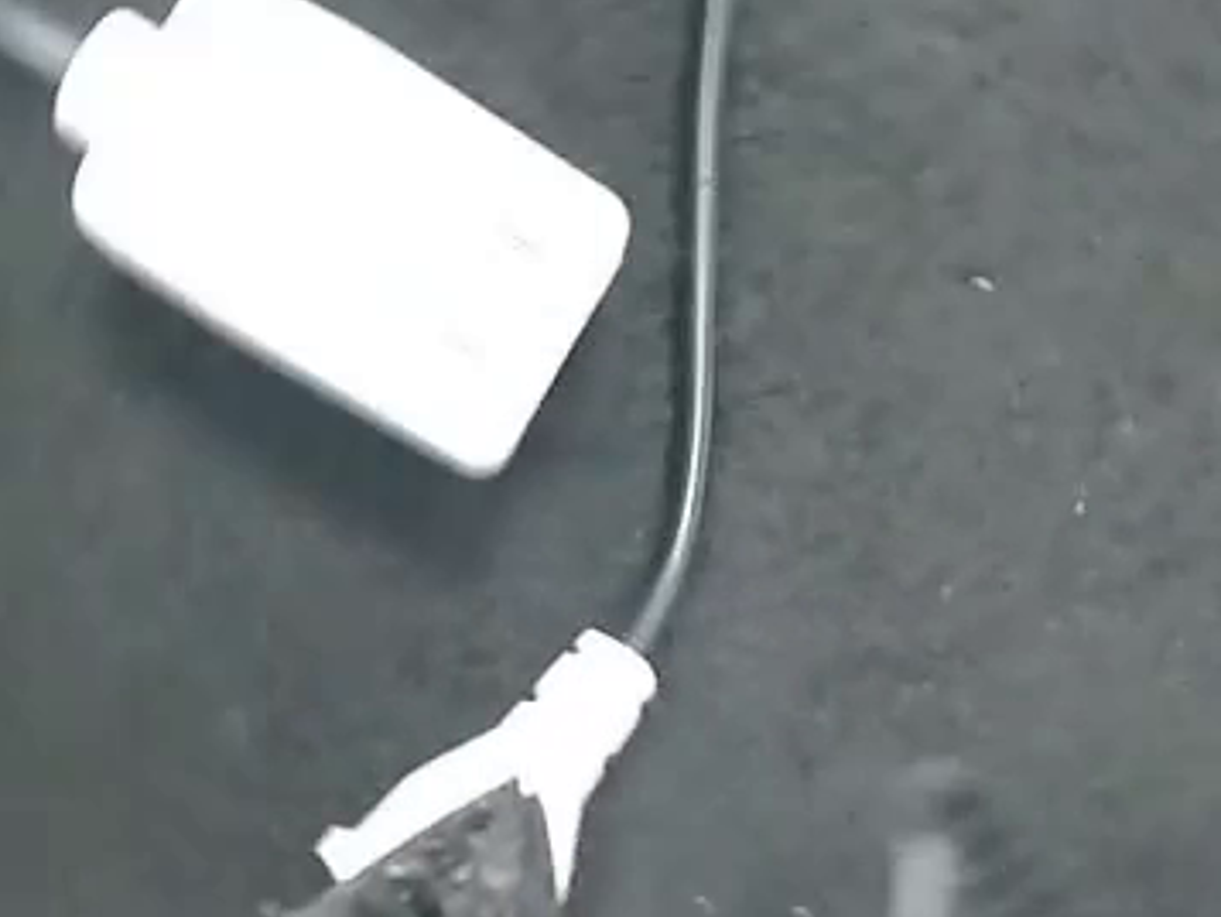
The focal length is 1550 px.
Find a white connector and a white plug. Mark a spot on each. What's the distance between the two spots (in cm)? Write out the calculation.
White connector: at (562, 733), depth ≈ 16.7 cm
White plug: at (319, 200), depth ≈ 15.3 cm
Offset across the image ≈ 5.8 cm
Depth offset = 16.7 - 15.3 = 1.4 cm
Distance = √(offset across the image² + depth offset²) = √(5.8² + 1.4²) = 6.0 cm
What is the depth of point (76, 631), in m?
0.168
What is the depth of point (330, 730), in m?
0.172
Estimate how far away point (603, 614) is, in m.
0.175
